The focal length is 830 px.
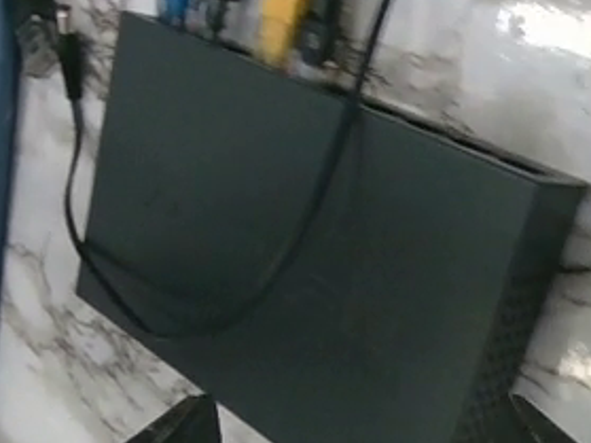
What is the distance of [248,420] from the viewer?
243mm

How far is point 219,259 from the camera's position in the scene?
0.814ft

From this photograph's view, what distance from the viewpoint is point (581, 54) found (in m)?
0.194

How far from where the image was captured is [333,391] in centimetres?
21.9

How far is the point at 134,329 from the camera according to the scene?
279 mm

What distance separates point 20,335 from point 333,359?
0.703ft

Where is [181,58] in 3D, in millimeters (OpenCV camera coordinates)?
(-33, -47, 255)

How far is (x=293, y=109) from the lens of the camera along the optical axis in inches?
8.81

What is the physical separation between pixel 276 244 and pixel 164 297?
0.054 metres

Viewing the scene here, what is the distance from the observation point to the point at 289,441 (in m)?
0.232

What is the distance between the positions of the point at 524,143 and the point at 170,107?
4.31 inches

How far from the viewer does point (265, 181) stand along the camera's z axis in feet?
0.763

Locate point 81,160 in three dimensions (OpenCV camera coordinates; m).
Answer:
(-0.083, -0.023, 0.342)

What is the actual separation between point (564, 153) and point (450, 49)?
0.141 ft

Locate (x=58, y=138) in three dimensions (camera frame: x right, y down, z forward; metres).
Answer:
(-0.094, -0.032, 0.351)

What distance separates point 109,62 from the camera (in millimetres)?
325

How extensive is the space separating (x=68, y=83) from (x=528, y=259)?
211 millimetres
